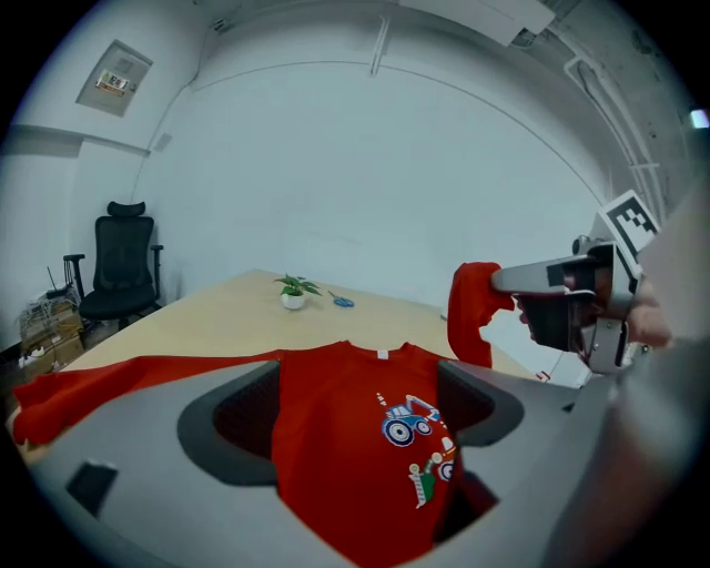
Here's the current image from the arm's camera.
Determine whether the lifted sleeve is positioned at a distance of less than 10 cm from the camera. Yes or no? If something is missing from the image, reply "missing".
no
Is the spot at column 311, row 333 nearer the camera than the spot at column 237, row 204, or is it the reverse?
the spot at column 311, row 333
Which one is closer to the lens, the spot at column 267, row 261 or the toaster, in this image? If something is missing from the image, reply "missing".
missing
